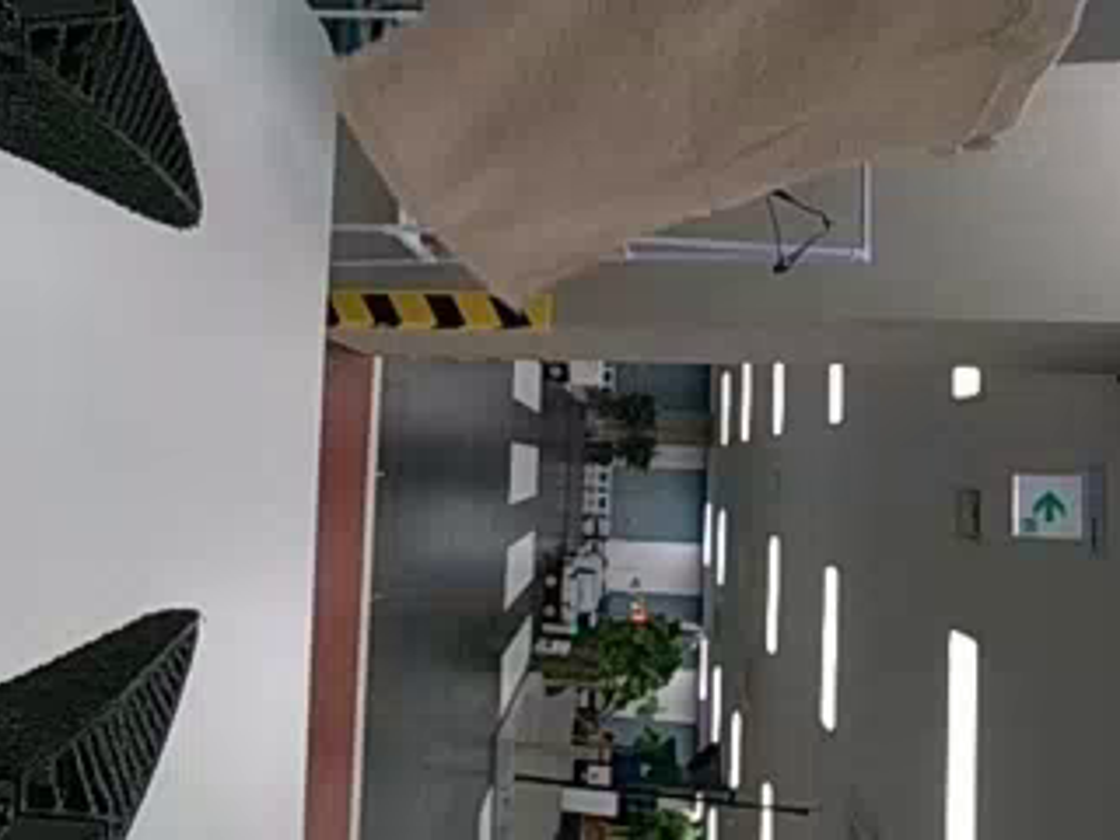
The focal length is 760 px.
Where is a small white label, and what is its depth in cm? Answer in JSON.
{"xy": [1048, 516], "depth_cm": 270.1}
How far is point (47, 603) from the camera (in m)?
0.300
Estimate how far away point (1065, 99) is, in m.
1.925
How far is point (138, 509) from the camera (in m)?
0.354
